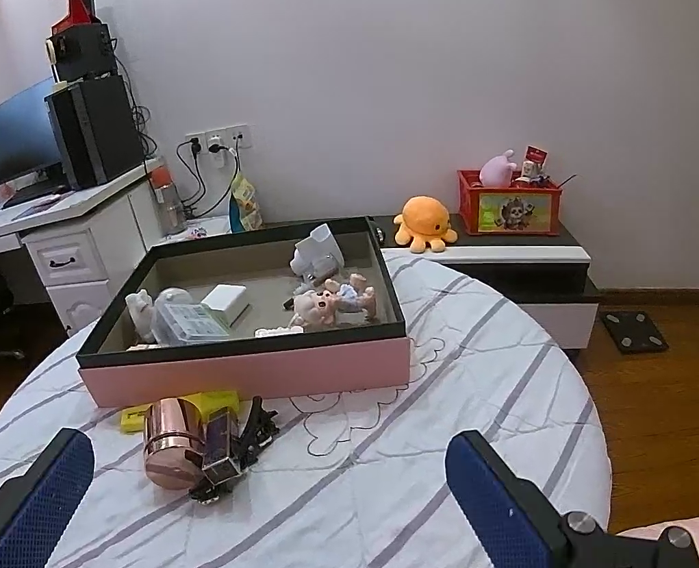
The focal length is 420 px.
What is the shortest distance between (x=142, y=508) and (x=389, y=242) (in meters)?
1.133

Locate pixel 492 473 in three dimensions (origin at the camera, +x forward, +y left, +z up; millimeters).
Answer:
(87, -35, -42)

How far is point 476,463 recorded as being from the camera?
0.304 ft

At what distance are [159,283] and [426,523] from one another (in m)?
0.430

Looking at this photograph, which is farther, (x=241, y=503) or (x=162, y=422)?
(x=162, y=422)

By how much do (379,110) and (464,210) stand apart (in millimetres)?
438

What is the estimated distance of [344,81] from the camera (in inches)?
52.10

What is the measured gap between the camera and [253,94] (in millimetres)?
1354

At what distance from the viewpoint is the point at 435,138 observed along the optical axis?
4.572ft

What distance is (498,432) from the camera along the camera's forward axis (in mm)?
277

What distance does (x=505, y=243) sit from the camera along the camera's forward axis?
4.100 ft

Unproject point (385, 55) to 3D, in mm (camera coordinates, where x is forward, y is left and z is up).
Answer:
(1269, -150, 762)

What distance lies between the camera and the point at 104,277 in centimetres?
113.3

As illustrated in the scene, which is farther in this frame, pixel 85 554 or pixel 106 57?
pixel 106 57

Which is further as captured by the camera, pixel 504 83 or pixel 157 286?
pixel 504 83

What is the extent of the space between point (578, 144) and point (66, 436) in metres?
1.660

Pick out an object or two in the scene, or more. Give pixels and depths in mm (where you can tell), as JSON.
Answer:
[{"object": "yellow flat pack", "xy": [138, 418]}, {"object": "black hair clip", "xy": [255, 438], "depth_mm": 281}, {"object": "small dark blue box", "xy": [220, 442], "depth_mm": 253}, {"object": "low cabinet", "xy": [515, 264], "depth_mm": 1174}, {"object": "pink box", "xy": [248, 370], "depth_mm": 315}, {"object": "rose-gold cylinder", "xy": [172, 442], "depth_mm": 246}]

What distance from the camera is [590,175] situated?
1387 mm
